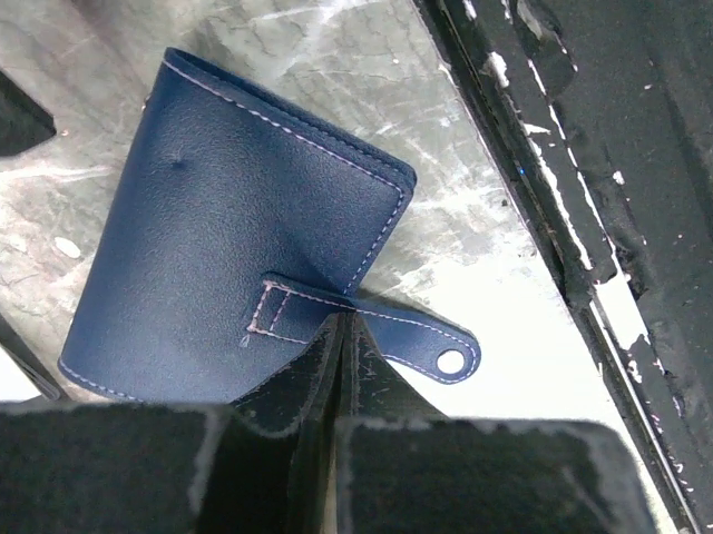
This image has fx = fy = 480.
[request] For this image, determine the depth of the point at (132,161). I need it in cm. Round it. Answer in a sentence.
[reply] From where the picture was taken, the point at (132,161) is about 13 cm away.
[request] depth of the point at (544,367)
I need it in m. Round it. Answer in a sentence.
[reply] Relative to the camera, the point at (544,367) sits at a depth of 0.17 m.
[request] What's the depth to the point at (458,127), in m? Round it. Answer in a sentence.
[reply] In camera coordinates, the point at (458,127) has a depth of 0.14 m.
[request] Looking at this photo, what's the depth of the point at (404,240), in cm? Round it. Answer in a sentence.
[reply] Measured from the camera, the point at (404,240) is 16 cm away.
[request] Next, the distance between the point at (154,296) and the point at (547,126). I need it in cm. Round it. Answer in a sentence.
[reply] The direct distance between the point at (154,296) and the point at (547,126) works out to 13 cm.
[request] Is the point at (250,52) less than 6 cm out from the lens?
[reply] No
